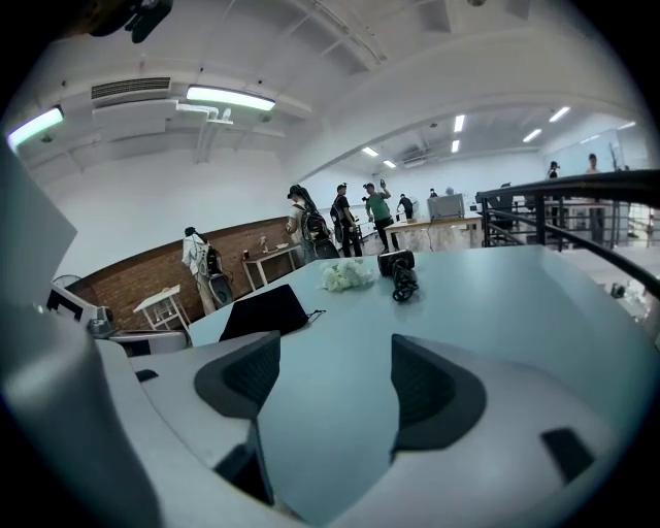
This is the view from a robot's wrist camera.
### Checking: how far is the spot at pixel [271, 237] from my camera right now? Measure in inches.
Maybe 130.0 in.

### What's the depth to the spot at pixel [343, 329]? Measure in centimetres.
I'd say 31.1 cm.

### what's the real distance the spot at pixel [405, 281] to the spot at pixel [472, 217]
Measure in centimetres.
About 178.6 cm, straight-line.

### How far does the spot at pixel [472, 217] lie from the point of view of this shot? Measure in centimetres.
Around 135.4 cm.

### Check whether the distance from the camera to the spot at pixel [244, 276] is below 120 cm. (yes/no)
no

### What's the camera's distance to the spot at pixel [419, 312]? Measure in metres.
0.291 m, roughly.

